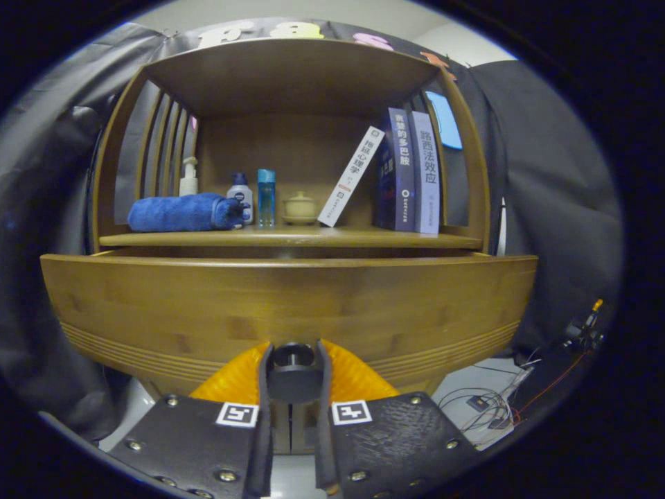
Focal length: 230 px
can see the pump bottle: true
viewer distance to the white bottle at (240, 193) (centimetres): 47
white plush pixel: not in this picture
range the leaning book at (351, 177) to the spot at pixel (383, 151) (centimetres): 11
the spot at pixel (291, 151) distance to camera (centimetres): 54
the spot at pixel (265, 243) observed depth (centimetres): 23
